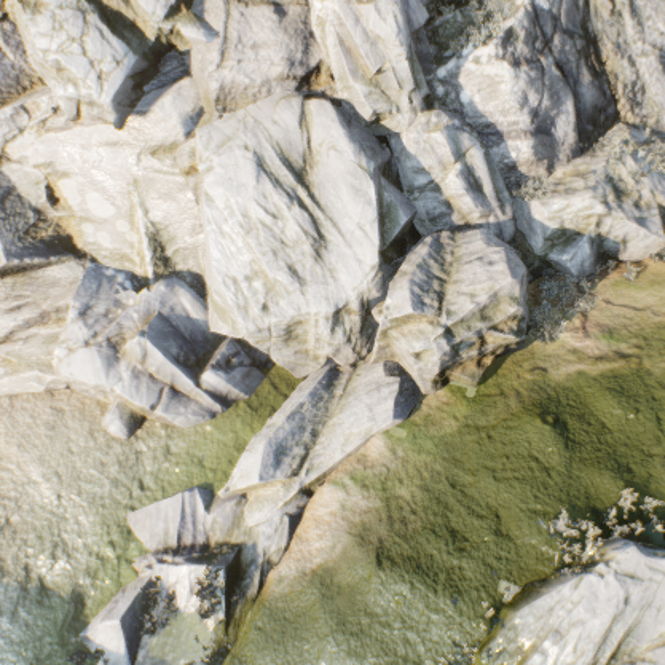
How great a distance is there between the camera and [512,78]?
11887mm

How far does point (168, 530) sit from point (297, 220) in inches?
309

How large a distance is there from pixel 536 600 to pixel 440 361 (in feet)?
15.3

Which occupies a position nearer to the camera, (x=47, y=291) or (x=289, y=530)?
(x=289, y=530)

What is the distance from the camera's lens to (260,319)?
1254 cm

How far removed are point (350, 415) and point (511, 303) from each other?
15.2 feet

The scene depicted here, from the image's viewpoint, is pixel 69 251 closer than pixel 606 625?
No

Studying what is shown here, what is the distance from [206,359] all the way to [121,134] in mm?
6291

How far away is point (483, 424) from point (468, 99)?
8109 mm

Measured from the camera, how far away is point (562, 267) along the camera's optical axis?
12.0m

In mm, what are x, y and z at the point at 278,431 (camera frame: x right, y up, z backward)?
(-1187, -2275, -12564)

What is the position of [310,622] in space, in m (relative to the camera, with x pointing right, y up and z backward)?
(-0.33, -5.47, -10.40)

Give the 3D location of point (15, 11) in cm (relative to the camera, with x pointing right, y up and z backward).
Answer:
(-790, 812, -1322)

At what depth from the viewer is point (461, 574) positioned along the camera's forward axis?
9.55 meters

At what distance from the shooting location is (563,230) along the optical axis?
1198cm

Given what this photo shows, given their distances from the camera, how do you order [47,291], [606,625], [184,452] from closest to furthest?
[606,625], [184,452], [47,291]

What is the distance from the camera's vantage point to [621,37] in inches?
489

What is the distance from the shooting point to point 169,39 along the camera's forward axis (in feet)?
42.3

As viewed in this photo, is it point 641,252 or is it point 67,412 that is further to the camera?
point 67,412

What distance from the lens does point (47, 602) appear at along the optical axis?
1296 centimetres

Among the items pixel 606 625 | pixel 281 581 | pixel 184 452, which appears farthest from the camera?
pixel 184 452

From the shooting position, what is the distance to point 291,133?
41.5 feet

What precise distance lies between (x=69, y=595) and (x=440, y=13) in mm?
16510
